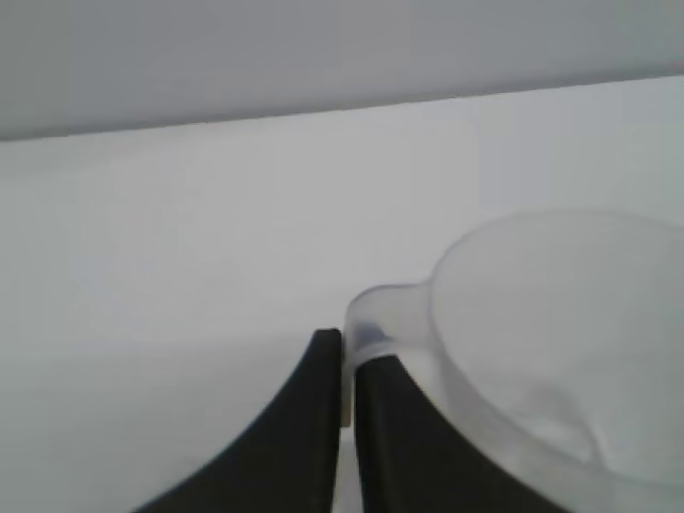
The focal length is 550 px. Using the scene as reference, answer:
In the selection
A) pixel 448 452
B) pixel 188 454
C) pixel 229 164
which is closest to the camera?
pixel 448 452

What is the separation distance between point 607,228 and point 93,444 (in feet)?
0.727

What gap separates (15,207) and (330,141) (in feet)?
0.552

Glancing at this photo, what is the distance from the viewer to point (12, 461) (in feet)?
0.578

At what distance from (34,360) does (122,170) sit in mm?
129

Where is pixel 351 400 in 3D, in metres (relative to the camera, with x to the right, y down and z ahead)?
(0.000, 0.033, 0.117)

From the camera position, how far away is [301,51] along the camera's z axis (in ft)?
1.060

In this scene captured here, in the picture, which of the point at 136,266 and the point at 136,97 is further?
the point at 136,97

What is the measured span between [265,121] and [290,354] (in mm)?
184

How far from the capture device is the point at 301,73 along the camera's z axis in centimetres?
33.1

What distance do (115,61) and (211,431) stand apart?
0.733 ft

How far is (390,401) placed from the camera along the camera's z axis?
0.292 feet

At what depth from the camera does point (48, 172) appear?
0.307 meters

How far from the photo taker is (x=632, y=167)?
28.2 centimetres

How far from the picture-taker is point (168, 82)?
0.321m

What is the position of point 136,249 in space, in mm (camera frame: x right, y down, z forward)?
(-97, 3, 253)

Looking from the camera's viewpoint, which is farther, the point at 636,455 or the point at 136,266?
the point at 136,266

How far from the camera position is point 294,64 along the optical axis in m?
0.327

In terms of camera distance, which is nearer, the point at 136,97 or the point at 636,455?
the point at 636,455

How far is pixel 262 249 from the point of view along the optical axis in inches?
9.78

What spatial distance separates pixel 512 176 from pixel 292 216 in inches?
4.46

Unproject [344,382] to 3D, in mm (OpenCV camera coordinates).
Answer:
(-1, 28, 110)

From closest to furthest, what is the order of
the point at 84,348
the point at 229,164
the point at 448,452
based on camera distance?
the point at 448,452
the point at 84,348
the point at 229,164
